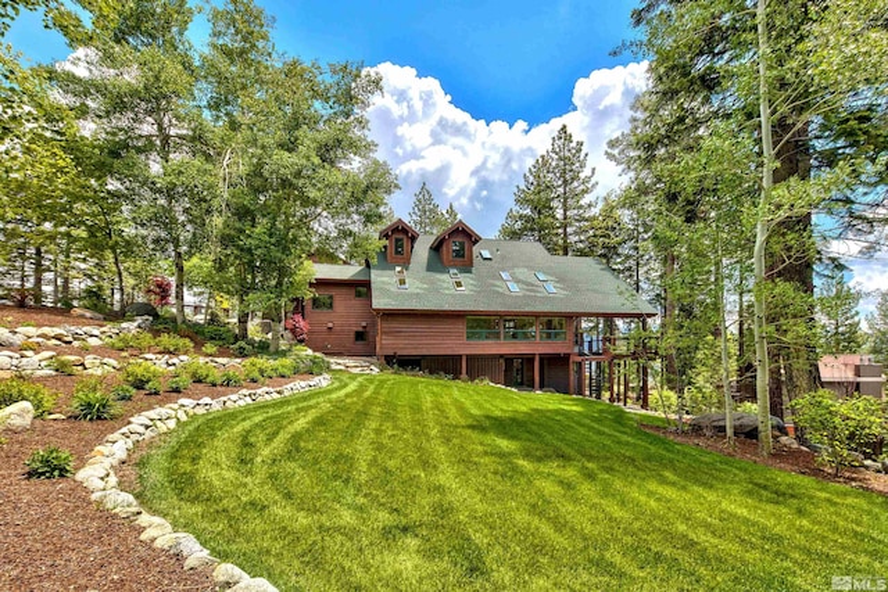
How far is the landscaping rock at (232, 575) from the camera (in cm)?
232.4
